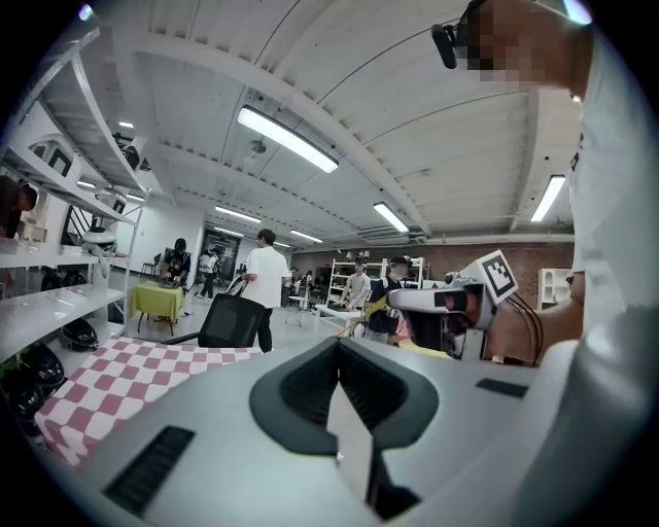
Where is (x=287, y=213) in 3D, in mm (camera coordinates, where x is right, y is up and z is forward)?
(-1255, 1391, 4218)

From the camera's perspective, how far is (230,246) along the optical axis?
4.957 metres

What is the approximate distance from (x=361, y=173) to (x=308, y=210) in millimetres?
1938

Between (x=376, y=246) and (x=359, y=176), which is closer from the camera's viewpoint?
(x=359, y=176)

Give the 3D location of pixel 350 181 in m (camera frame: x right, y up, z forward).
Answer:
(0.323, 1.403, 2.505)

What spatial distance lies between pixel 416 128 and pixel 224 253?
238.34 inches

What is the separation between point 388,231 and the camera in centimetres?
397.2

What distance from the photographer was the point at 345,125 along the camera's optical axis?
1408 mm

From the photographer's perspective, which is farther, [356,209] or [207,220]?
[207,220]

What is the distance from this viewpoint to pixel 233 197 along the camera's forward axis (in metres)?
3.198

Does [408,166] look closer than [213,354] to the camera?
No

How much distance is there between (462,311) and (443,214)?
142.81 inches

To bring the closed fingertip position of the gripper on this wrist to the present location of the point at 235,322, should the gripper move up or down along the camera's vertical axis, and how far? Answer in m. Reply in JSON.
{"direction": "down", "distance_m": 0.385}

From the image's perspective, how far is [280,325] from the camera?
344.8 cm

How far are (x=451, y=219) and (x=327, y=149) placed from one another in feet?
9.775

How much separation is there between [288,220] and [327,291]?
2617 millimetres

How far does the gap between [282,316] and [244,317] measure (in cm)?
344.2

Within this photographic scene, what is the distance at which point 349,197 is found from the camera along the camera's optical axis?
3.023 metres

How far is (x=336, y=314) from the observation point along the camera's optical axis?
2.175 metres

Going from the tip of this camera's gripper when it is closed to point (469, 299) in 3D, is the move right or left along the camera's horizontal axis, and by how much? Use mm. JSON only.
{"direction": "right", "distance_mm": 167}

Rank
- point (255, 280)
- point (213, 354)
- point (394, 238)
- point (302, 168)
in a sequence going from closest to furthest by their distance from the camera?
point (213, 354), point (255, 280), point (302, 168), point (394, 238)

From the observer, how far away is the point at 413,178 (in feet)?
6.781

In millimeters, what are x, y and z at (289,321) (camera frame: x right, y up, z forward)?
(-1105, -1564, 3860)

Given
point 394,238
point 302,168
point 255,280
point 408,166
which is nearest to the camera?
point 255,280

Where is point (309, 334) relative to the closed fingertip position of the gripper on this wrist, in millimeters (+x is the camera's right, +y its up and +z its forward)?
(-514, -1565, 3183)

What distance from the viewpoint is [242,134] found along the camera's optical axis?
1.585 m

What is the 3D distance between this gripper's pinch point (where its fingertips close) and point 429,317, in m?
0.161
